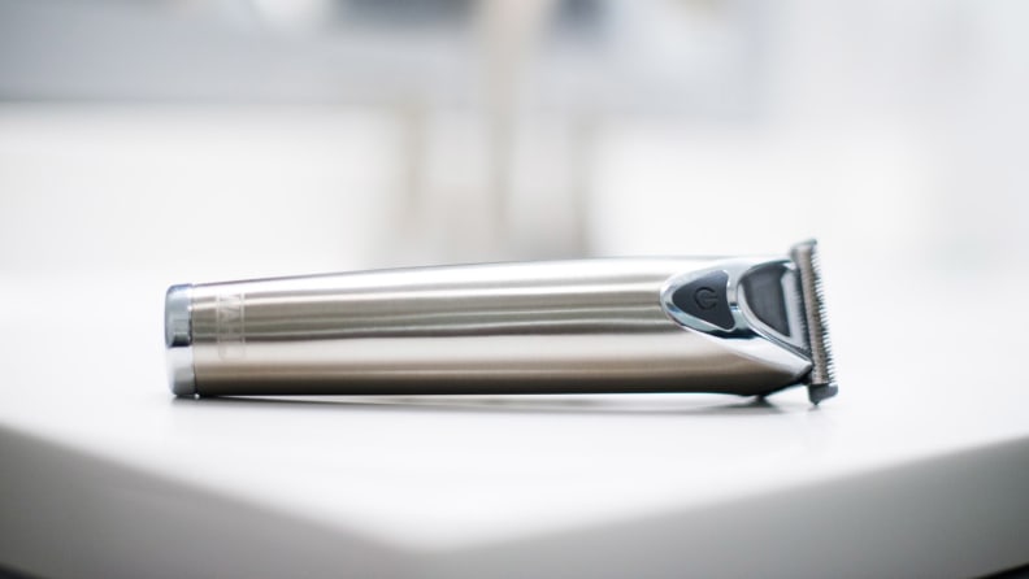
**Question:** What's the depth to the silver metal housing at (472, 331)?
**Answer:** 33.3 centimeters

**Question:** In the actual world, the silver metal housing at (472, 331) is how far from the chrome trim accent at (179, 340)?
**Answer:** 7.1 centimeters

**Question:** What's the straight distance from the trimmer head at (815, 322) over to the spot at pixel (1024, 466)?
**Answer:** 5.9 centimeters

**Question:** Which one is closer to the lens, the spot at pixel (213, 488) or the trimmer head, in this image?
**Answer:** the spot at pixel (213, 488)

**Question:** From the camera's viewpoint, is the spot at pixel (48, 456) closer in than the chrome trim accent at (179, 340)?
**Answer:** yes

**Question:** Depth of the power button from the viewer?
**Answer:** 33.3 centimeters

